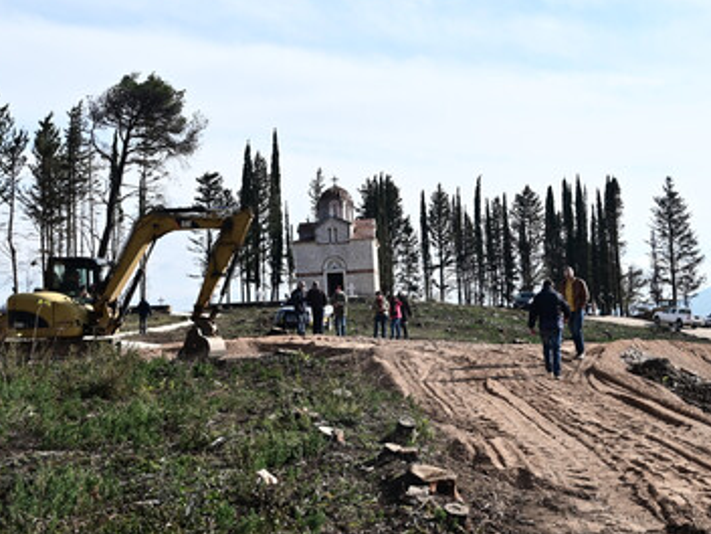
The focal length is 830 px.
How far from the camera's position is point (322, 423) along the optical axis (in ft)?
32.6

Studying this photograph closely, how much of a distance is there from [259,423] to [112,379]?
2426 mm

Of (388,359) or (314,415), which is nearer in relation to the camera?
(314,415)

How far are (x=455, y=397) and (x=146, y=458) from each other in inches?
237

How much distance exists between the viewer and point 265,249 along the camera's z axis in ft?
220

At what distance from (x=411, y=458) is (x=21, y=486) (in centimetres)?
365

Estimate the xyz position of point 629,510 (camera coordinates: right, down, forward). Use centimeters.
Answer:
(268, 237, 829)

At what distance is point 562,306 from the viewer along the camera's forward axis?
49.7ft

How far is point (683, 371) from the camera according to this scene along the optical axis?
1836cm

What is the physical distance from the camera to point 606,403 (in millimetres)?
13157

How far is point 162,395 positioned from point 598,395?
23.1 feet

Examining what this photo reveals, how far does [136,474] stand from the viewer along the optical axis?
754cm

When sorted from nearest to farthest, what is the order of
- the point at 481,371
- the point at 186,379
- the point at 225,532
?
the point at 225,532 < the point at 186,379 < the point at 481,371

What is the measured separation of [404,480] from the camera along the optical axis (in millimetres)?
7670

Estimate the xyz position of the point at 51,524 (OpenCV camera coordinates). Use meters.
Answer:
(-2.13, 1.80, 6.00)

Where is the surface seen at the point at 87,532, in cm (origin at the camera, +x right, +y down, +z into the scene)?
(-188, 186, 601)

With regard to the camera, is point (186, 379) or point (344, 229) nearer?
point (186, 379)

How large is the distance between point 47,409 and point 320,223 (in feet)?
164

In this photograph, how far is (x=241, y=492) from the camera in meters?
6.95

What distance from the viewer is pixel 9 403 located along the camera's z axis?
9931mm

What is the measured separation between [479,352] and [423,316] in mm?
27507

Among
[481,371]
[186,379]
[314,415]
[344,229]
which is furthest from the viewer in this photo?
[344,229]

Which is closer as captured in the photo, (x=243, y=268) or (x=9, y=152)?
(x=9, y=152)
